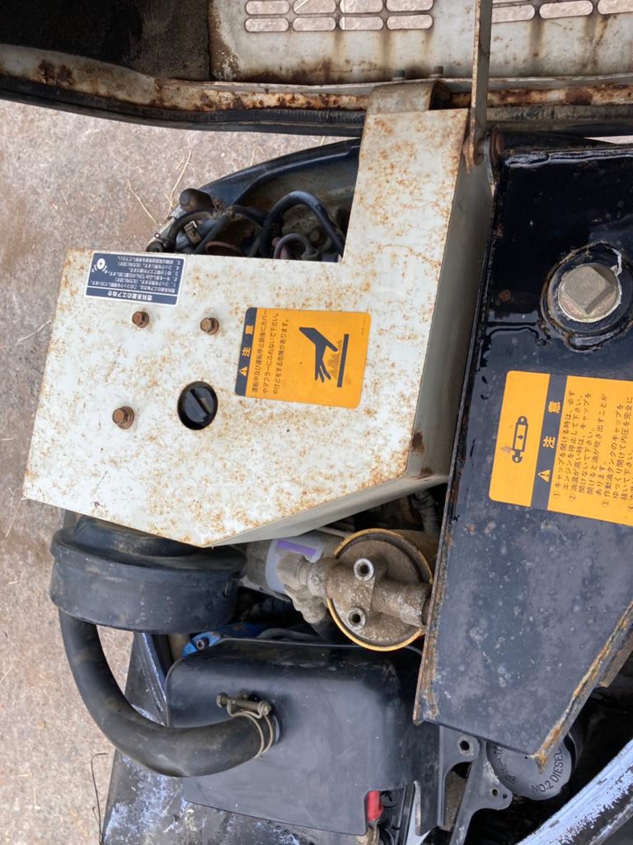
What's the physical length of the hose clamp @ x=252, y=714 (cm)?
6.5 cm.
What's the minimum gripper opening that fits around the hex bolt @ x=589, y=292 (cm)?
4.7 cm.
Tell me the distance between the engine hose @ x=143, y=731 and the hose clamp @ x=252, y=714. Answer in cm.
9.9 cm.
